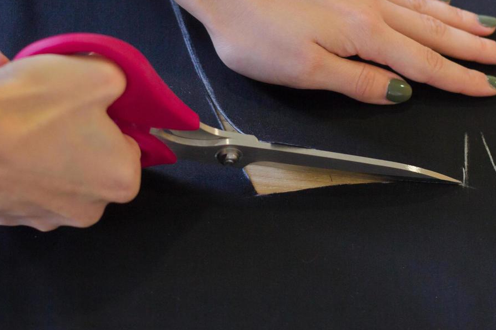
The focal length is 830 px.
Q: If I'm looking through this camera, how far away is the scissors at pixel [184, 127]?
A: approximately 38.9 cm
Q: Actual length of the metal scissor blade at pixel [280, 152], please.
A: approximately 15.2 cm
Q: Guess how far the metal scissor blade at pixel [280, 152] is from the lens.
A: approximately 40.7 cm
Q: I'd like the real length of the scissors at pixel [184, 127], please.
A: approximately 21.3 cm
